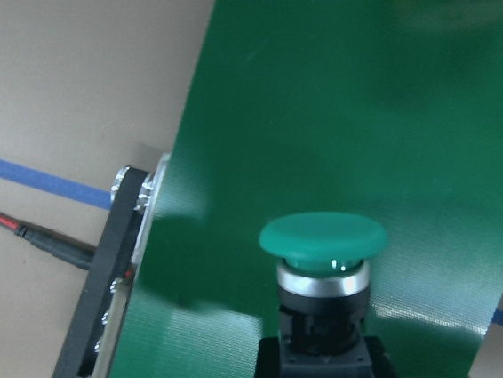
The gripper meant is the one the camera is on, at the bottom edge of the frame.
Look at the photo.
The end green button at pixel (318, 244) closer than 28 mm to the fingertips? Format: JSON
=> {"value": false}
